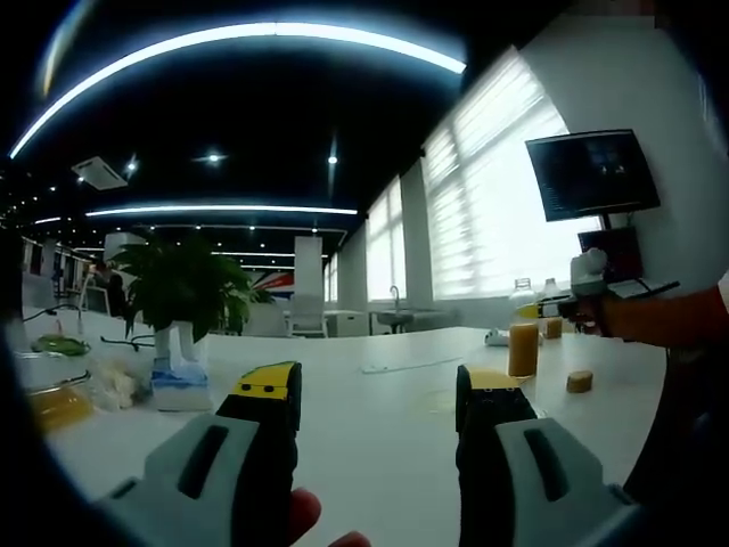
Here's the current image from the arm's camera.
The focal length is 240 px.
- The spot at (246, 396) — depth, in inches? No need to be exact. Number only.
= 3
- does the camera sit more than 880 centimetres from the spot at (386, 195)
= No.
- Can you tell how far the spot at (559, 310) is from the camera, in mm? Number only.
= 316
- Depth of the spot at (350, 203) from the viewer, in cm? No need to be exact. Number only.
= 451
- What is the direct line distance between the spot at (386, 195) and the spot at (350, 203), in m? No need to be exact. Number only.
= 0.83
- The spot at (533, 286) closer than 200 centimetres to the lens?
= Yes.
